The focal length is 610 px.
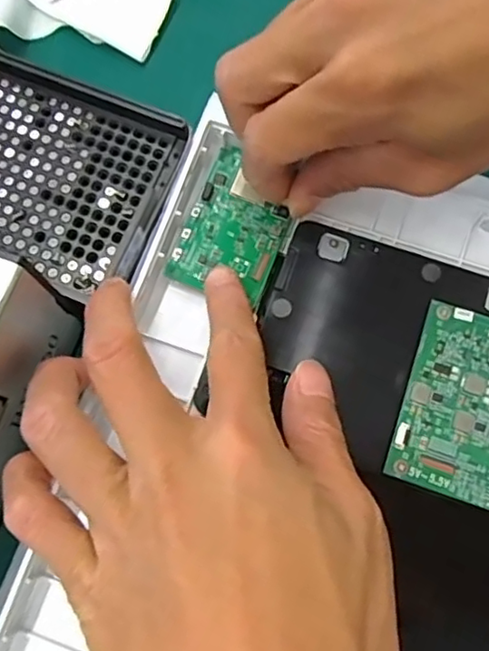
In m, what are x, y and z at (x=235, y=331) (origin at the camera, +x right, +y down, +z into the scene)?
(-0.003, 0.002, 0.211)

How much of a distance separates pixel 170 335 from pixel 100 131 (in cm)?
9.7

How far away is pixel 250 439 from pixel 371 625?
5.7 centimetres

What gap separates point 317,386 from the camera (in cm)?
21.6

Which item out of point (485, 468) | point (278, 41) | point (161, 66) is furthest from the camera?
point (161, 66)

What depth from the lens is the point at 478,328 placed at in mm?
237

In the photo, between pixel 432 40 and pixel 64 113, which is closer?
pixel 432 40

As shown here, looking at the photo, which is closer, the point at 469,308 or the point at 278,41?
the point at 278,41

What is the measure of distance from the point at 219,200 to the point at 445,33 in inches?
4.34

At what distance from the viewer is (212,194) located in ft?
0.83

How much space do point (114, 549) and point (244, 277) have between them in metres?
0.12

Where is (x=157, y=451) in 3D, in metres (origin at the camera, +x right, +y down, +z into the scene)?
(-0.025, 0.036, 0.175)

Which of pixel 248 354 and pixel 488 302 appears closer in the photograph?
pixel 248 354

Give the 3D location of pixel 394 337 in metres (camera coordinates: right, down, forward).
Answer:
(0.059, 0.005, 0.240)

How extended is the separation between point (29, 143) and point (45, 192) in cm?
2.5

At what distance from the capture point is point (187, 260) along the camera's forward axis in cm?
24.8

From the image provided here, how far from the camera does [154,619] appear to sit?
15.8 cm

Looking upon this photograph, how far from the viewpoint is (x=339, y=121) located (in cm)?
18.1

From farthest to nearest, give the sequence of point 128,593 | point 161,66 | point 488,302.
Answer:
point 161,66 → point 488,302 → point 128,593

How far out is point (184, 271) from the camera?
24.7cm

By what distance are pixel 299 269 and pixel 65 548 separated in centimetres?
13.5

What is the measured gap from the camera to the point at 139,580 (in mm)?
166

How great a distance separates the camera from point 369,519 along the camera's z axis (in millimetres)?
177
